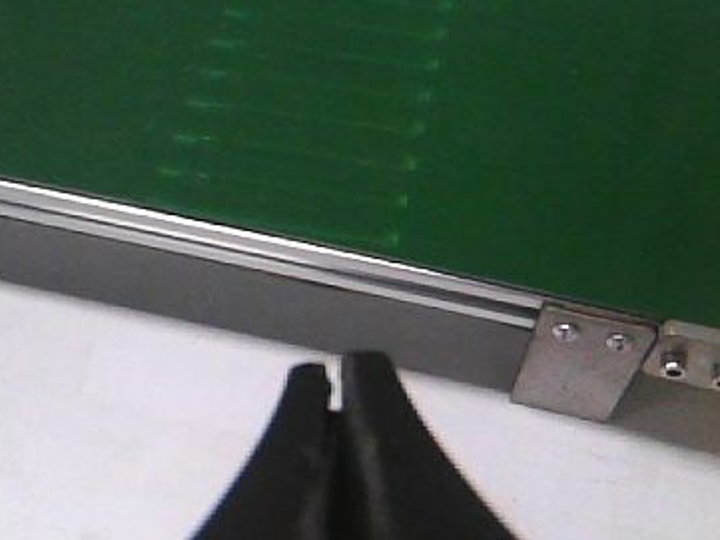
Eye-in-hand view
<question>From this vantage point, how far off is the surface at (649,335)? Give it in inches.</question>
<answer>It's roughly 11.5 in from the lens.</answer>
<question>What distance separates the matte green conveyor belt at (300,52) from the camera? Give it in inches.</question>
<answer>It's roughly 13.3 in from the lens.</answer>
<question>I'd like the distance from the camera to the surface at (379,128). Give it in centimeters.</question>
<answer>It's roughly 32.2 cm from the lens.</answer>
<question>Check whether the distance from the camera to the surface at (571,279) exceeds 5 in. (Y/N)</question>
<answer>Y</answer>
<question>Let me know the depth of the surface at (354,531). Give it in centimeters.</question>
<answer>It's about 9.1 cm away.</answer>
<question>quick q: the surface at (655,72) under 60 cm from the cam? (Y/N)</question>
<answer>Y</answer>
